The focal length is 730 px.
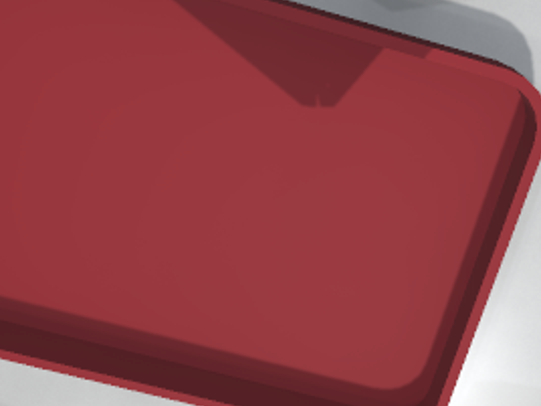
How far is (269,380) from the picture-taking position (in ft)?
0.801

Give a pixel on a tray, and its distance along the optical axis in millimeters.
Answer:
(176, 178), 226 millimeters

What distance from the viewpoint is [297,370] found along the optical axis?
0.242 meters

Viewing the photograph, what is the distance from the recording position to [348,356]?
23.7 cm

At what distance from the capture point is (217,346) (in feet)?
0.796

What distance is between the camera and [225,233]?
0.229m
